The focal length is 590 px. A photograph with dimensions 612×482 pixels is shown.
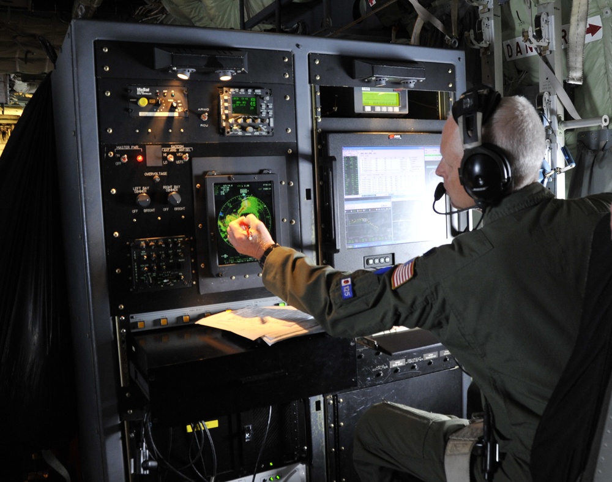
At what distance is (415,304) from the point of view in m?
1.44

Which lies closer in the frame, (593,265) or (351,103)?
(593,265)

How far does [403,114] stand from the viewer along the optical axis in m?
2.47

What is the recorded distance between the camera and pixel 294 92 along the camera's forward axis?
7.24 ft

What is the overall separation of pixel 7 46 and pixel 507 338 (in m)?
3.83

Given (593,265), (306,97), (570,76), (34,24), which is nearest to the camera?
(593,265)

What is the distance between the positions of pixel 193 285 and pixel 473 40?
1.80 meters

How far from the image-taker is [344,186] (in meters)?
2.26

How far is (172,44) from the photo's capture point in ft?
6.50

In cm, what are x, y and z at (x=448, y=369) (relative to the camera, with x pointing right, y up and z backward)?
(59, -54, -244)

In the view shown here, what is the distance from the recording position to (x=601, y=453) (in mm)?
1071

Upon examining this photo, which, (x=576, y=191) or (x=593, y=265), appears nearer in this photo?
(x=593, y=265)

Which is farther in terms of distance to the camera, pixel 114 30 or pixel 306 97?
pixel 306 97

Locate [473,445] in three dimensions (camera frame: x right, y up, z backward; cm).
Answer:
(44, -54, -155)

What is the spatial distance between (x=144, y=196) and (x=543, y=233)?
4.09ft

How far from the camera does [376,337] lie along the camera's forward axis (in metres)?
2.16

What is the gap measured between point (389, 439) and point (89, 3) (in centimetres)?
298

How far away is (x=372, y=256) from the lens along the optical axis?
2336mm

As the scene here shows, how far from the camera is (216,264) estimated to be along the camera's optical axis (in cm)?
208

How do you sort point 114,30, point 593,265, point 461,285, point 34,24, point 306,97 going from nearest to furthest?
1. point 593,265
2. point 461,285
3. point 114,30
4. point 306,97
5. point 34,24

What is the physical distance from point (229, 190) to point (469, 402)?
1127mm

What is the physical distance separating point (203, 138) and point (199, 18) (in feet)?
5.94

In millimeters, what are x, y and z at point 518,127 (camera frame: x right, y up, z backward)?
(538, 287, -1484)
